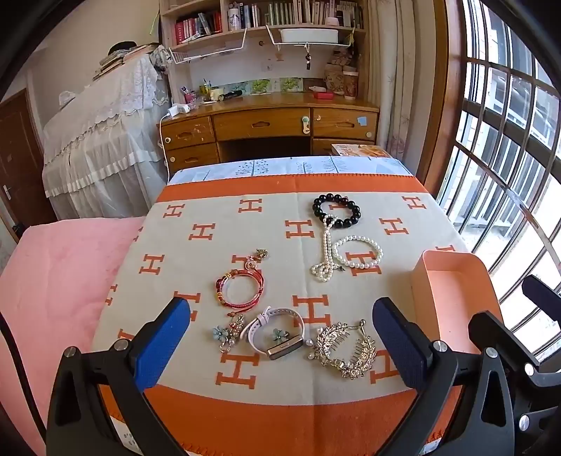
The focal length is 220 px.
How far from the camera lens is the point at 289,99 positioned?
38.76 inches

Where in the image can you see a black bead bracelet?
(337, 211)

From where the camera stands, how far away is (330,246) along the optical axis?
0.326 meters

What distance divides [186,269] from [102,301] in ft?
1.150

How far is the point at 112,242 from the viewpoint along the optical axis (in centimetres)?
56.2

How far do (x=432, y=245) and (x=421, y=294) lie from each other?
0.439 ft

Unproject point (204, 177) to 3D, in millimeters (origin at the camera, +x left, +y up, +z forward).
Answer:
(195, 159, 525)

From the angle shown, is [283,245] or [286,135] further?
[286,135]

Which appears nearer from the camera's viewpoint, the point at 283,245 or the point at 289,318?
the point at 289,318

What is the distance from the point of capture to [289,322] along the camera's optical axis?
248 millimetres

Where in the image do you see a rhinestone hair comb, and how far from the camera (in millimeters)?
(345, 350), 216 millimeters

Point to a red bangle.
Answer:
(240, 288)

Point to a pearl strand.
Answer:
(326, 253)

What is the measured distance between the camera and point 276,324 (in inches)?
9.73

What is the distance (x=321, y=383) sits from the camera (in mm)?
191

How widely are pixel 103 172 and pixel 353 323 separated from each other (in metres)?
1.551

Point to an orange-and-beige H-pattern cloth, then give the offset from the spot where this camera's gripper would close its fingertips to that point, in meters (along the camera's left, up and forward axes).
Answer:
[196,253], offset (0.136, 0.010, 0.208)

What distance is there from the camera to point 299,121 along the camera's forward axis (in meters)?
0.928

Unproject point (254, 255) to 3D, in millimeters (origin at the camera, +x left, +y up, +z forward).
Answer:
(38, -26, 328)

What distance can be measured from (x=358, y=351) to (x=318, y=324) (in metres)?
0.060

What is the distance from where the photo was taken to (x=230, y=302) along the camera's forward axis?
0.273 m

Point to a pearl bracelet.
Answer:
(358, 252)
